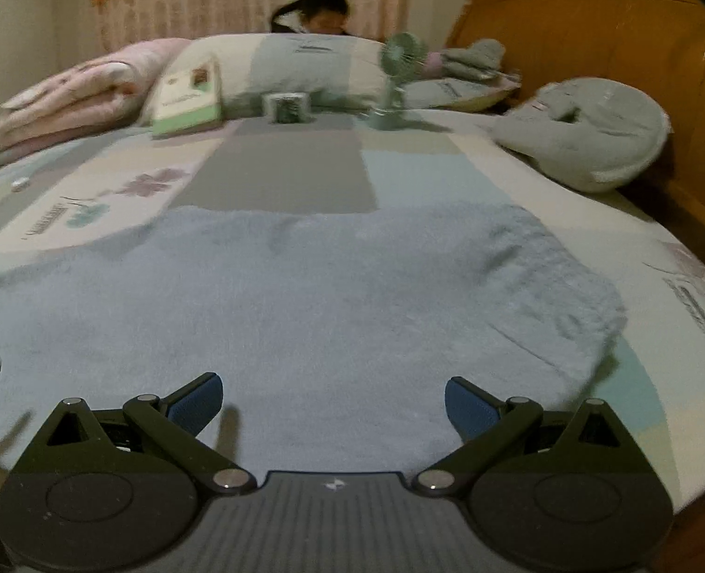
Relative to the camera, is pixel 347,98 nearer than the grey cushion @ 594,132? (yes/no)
no
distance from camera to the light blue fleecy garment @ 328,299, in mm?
218 millimeters
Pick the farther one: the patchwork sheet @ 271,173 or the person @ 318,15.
the person
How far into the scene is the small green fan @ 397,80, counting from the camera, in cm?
57.2 centimeters
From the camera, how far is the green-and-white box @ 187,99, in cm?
66.0 centimeters
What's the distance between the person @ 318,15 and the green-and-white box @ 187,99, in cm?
78.2 centimeters
